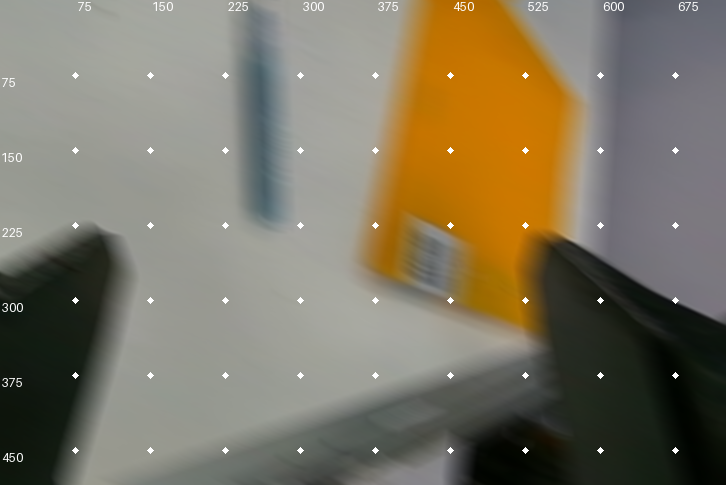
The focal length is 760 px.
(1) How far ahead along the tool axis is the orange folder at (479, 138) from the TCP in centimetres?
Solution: 29.6 cm
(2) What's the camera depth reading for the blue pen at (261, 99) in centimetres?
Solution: 36.2 cm
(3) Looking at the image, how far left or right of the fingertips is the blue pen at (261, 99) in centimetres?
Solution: left by 3.7 cm
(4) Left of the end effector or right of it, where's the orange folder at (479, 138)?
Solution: right
